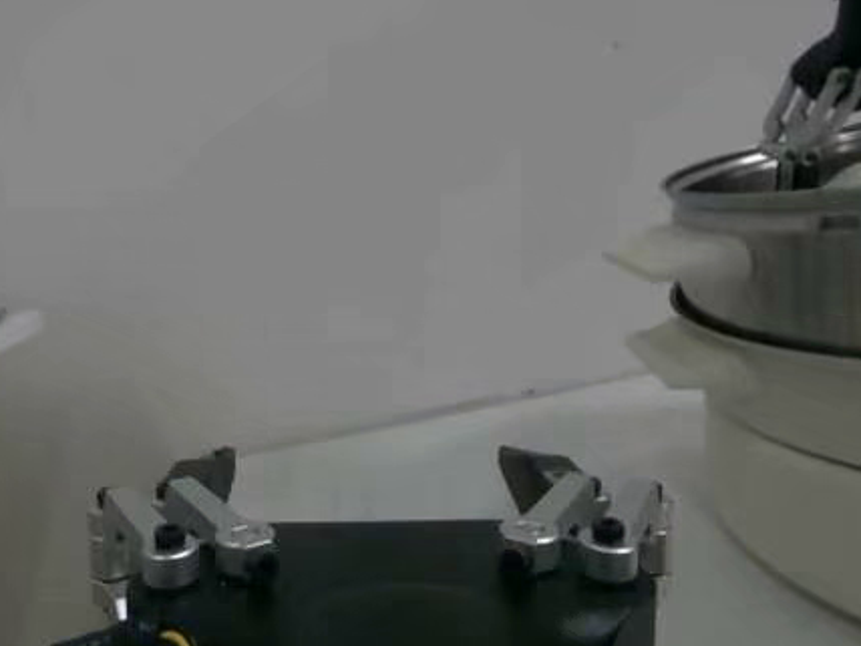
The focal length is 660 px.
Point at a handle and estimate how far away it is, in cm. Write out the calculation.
Location: (670, 254)
Edges: (606, 254), (749, 254)
Size in the image = 749 - 606 = 143 px
Real size ≈ 7.5 cm
Depth = focal length * real size / size in the image = 660 * 7.5 / 143 = 34.6 cm
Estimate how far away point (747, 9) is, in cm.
59.8
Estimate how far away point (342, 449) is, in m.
0.662
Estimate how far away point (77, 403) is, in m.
0.722
